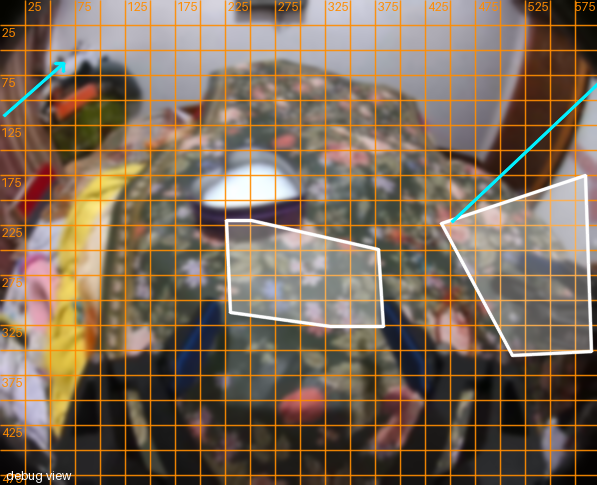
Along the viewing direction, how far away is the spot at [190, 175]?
The depth is 228 mm.
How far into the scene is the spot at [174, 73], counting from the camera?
The depth is 1010 mm.
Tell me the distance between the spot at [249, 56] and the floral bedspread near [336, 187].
Just about 1373 mm.
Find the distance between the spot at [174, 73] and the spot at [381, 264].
Close to 1618 mm.
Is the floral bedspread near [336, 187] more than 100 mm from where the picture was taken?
yep
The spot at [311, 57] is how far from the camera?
The spot at [311, 57] sits about 1085 mm away.
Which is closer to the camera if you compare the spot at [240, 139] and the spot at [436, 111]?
The spot at [240, 139] is closest.
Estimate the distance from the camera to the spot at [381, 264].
It's about 188 mm away.
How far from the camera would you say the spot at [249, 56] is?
It's about 1036 mm away.
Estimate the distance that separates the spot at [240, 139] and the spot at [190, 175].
I'd say 91 mm.
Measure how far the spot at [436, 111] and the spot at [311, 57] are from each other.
About 1067 mm.
